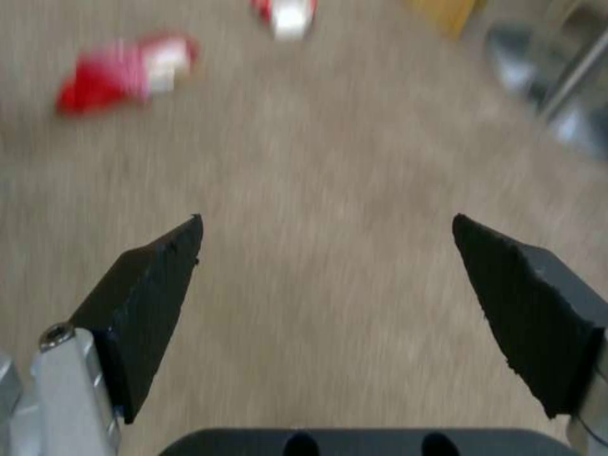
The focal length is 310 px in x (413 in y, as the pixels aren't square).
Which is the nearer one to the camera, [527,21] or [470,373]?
[470,373]

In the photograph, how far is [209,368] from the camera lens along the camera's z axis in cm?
36.1

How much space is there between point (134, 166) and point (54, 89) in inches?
6.82

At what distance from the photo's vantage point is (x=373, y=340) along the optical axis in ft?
1.422

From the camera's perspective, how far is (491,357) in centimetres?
47.1

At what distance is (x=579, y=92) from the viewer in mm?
995

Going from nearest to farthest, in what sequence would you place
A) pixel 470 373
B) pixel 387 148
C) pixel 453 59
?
pixel 470 373, pixel 387 148, pixel 453 59

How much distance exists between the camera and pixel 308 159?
1.843 feet

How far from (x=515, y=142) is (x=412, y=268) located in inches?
20.14

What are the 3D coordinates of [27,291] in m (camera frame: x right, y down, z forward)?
(-0.317, 0.054, 0.347)

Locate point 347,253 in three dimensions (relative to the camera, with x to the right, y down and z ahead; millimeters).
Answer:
(67, 29, 490)

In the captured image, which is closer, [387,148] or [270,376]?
[270,376]

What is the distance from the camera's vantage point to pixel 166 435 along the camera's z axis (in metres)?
0.320

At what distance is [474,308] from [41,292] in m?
0.605

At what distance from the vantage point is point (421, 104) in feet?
2.454

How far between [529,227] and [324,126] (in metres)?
0.463

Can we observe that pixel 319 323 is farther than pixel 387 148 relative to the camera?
No

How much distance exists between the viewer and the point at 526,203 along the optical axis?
682 mm

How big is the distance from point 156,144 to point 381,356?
1.374 ft

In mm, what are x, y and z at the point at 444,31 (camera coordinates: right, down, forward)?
(435, -461, 953)

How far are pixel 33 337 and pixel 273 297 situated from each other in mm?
268

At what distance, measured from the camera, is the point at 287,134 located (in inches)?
22.71

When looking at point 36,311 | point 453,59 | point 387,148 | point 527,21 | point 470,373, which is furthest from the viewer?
point 527,21
